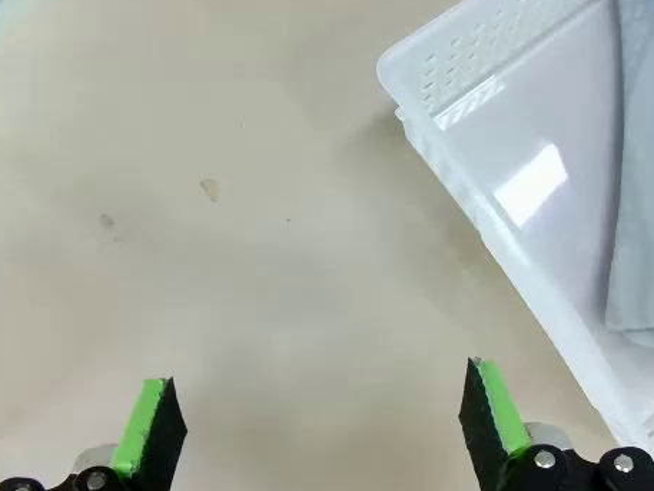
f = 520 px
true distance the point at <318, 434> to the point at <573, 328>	131 mm
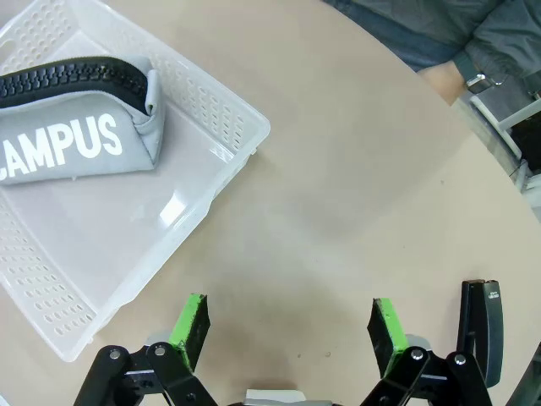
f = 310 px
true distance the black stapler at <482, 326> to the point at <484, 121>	1321 mm
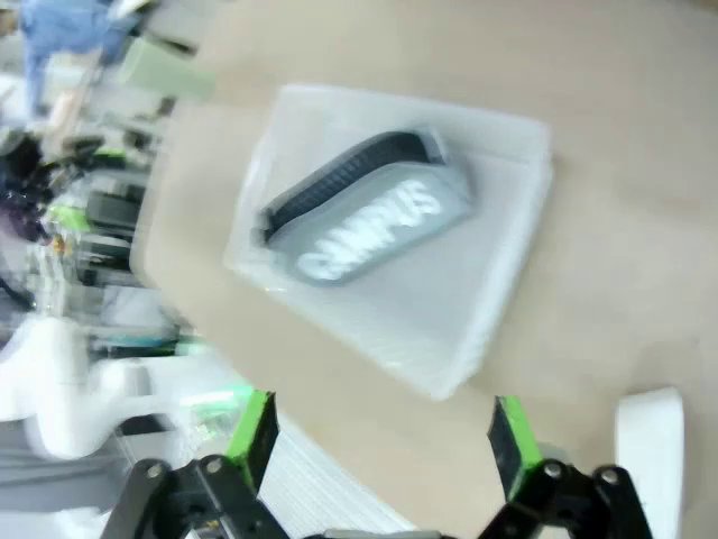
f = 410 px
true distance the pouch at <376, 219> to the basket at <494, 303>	108 mm
